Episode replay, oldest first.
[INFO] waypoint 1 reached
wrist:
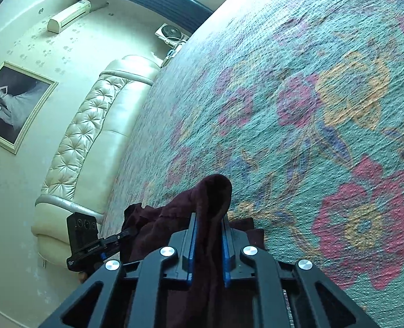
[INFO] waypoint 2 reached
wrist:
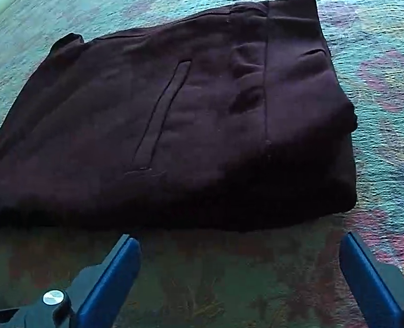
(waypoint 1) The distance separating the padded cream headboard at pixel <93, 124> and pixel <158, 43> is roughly 1.829 metres.
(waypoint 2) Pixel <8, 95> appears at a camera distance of 0.360 metres.
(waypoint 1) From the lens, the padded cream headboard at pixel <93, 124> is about 1.270 metres away.
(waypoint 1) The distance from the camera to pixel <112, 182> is 1.141 metres.
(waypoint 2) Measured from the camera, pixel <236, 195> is 0.140 metres away.
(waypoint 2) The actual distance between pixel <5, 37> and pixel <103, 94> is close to 0.709 metres.
